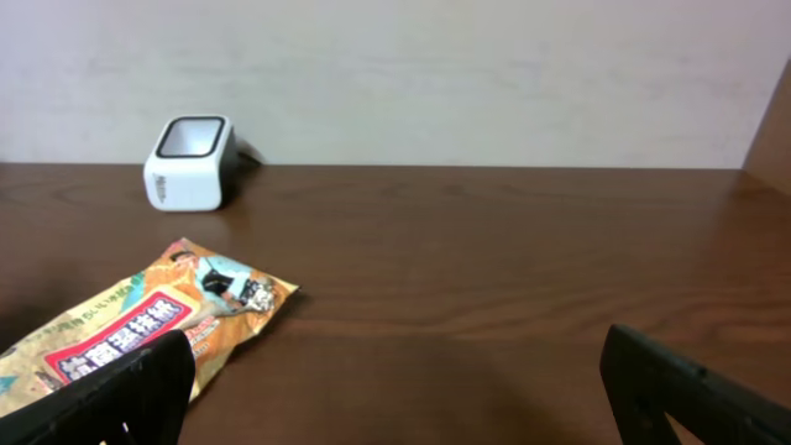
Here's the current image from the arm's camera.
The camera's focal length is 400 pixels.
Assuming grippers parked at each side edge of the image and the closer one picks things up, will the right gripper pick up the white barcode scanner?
No.
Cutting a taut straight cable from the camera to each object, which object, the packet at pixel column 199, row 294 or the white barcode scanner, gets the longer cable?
The white barcode scanner.
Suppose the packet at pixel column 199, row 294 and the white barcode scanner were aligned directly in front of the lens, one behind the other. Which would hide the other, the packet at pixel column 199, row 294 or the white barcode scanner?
The packet.
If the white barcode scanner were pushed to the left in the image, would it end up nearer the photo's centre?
No.
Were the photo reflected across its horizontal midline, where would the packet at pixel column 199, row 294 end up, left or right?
Left.
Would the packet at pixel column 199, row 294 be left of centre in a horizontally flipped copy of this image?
No.
